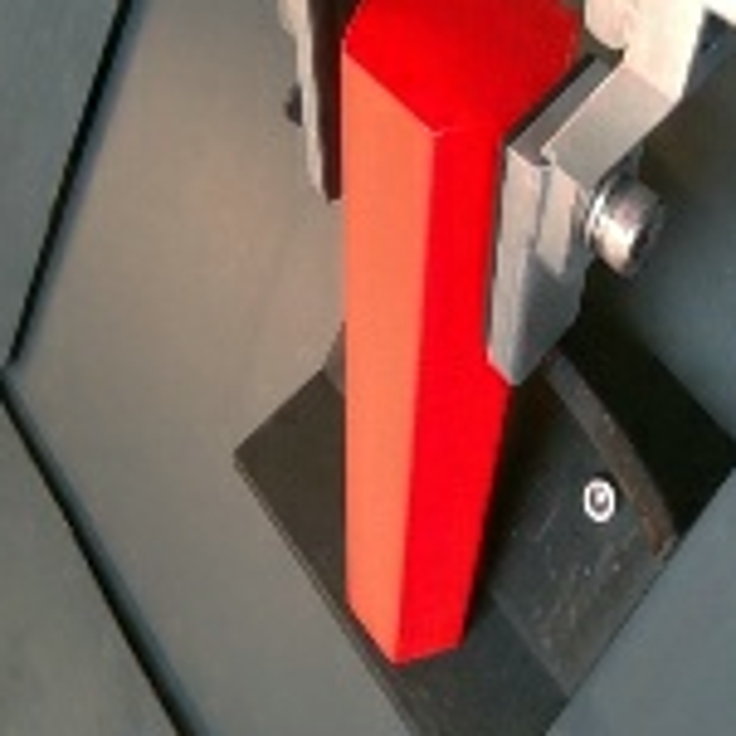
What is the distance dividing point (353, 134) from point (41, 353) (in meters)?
0.30

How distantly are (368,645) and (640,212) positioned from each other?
16.2cm

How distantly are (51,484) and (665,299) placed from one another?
308 millimetres

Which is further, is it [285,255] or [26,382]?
[26,382]

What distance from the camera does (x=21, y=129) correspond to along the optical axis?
346 mm

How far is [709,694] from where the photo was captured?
0.697ft

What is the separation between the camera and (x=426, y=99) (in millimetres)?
117

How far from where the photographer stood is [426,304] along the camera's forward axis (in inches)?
5.39

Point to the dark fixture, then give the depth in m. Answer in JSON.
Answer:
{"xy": [572, 567], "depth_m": 0.226}

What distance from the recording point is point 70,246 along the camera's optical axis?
368mm

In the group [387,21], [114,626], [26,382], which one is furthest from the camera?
[26,382]

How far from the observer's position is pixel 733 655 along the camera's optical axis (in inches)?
8.19

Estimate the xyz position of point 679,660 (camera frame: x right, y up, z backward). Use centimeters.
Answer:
(9.1, -6.4, -21.7)

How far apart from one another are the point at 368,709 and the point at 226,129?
178 mm

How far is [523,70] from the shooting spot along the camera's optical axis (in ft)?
0.40

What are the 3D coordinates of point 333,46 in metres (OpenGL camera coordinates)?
(-0.006, 0.043, -0.138)

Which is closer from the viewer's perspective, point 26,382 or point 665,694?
point 665,694

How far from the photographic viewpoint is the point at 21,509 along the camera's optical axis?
377 millimetres
